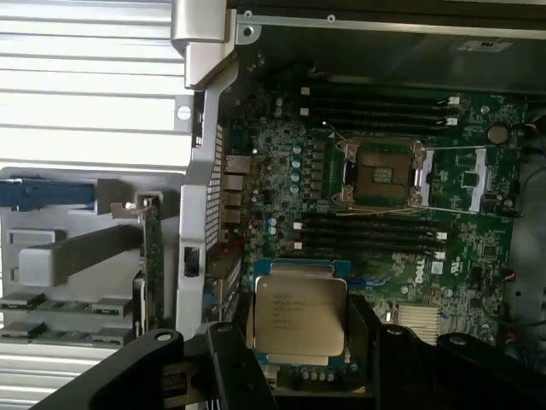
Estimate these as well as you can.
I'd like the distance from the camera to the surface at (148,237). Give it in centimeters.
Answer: 31.0 centimeters
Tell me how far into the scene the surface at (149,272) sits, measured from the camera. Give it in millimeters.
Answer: 317 millimeters
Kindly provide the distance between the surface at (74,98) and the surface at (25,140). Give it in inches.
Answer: 3.1 inches
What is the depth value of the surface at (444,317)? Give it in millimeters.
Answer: 365 millimeters
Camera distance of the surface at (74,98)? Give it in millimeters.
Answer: 381 millimeters
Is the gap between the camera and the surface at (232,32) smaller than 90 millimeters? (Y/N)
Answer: N
